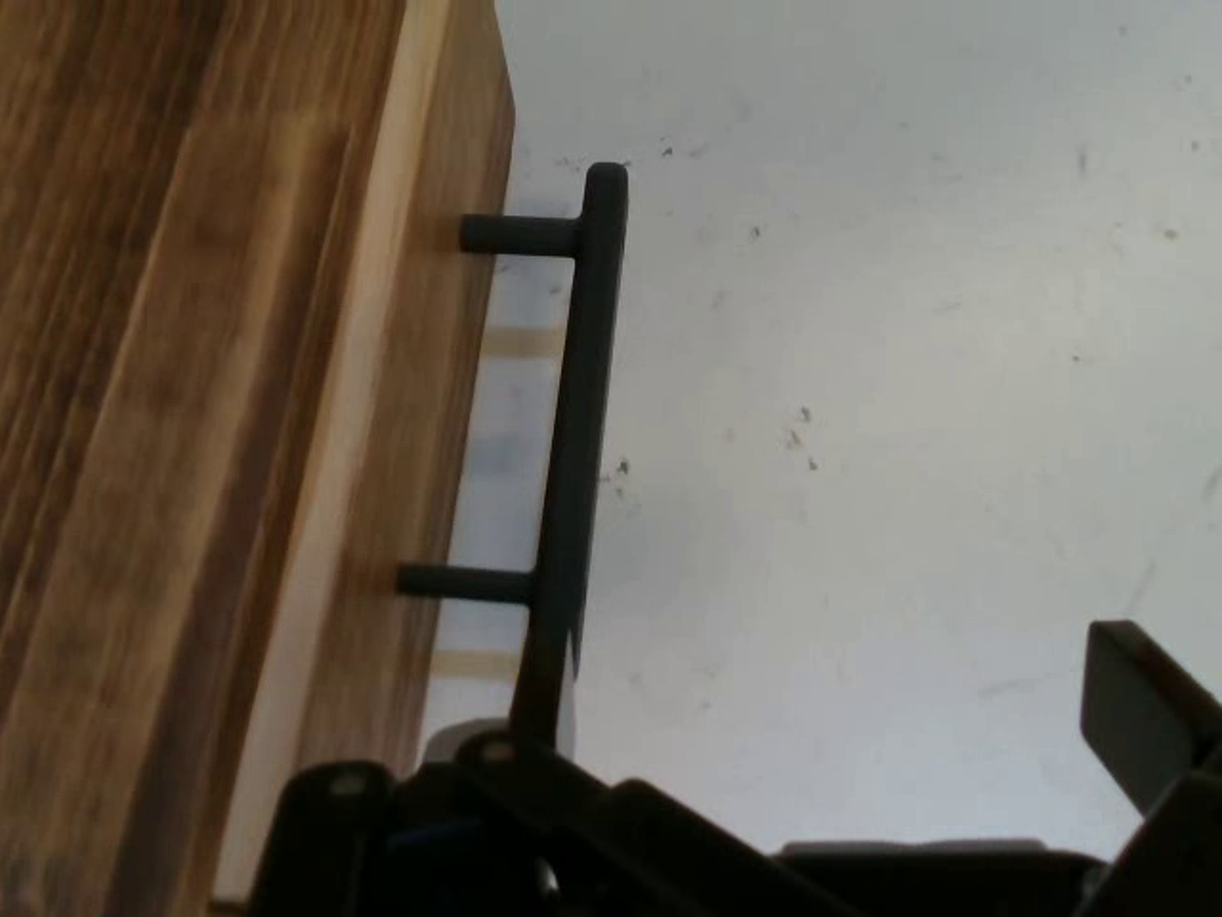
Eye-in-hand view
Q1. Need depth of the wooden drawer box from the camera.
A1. 0.302 m.

